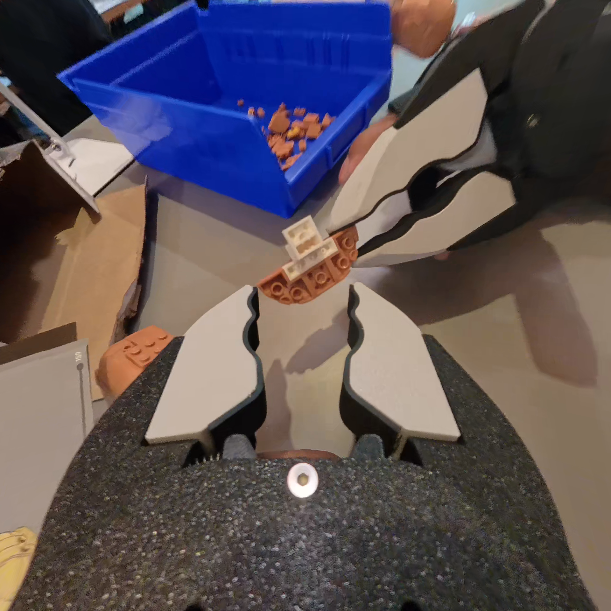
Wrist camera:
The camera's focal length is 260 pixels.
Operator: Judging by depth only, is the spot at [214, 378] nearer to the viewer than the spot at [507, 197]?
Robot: yes
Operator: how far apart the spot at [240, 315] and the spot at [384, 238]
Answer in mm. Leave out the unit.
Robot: 90
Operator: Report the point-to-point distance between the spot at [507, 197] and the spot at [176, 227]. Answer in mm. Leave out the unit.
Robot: 295
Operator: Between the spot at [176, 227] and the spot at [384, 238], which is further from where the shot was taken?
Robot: spot at [176, 227]
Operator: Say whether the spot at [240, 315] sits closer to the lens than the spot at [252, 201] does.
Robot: yes
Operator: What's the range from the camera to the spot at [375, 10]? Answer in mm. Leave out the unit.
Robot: 251
